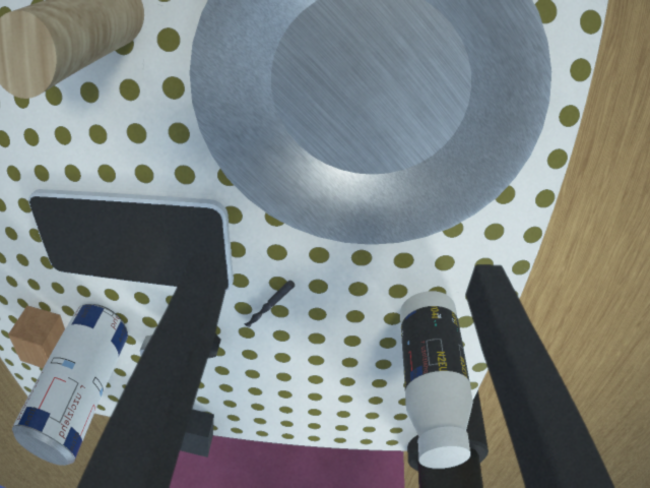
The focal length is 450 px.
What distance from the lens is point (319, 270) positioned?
0.310 m

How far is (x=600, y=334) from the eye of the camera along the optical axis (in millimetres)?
1493

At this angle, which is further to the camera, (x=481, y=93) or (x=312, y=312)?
(x=312, y=312)

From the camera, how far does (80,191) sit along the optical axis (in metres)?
0.279

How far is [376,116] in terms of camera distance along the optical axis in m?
0.235

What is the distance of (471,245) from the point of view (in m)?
0.288

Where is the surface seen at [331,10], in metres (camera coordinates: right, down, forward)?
(0.003, -0.115, 0.202)

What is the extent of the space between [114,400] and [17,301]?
6.34 inches

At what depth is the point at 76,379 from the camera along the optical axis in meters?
0.290

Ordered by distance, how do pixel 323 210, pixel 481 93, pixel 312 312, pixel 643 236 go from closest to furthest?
pixel 481 93
pixel 323 210
pixel 312 312
pixel 643 236

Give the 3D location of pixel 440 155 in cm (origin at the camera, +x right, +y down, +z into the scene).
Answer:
(6.5, -5.0, 24.5)

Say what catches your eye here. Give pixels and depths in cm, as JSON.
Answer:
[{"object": "block", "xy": [36, 334], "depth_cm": 34.0}, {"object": "bottle", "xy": [436, 378], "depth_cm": 25.4}, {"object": "plate", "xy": [371, 108], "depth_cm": 23.2}, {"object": "cylinder", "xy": [58, 41], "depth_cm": 14.0}, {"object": "can", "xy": [71, 385], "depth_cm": 28.4}, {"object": "phone", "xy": [129, 234], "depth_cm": 29.1}]

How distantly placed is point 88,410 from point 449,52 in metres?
0.339

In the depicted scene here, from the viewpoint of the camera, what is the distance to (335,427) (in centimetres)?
43.9

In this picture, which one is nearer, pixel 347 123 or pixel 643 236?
pixel 347 123

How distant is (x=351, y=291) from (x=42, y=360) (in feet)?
0.956

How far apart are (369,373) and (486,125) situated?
237 millimetres

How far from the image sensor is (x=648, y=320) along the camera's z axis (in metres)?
1.438
